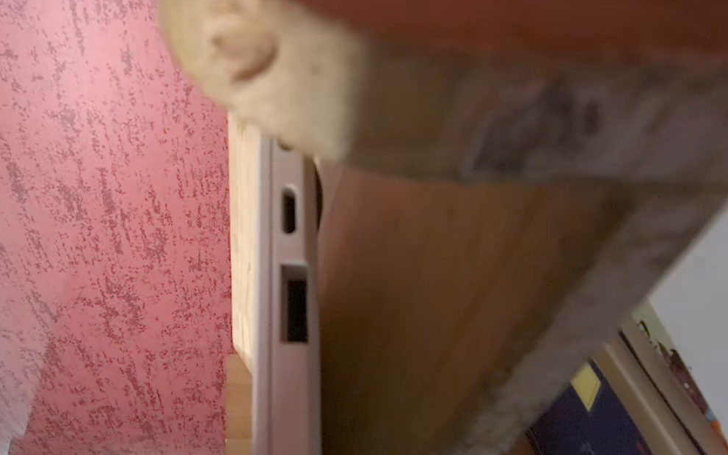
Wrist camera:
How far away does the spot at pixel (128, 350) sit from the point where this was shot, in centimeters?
65.4 cm.
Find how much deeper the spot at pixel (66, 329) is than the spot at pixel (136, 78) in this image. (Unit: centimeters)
21.2 cm.
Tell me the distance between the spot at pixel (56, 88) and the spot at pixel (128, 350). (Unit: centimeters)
39.8 cm.
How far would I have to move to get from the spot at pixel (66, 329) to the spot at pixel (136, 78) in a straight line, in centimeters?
38.4 cm.
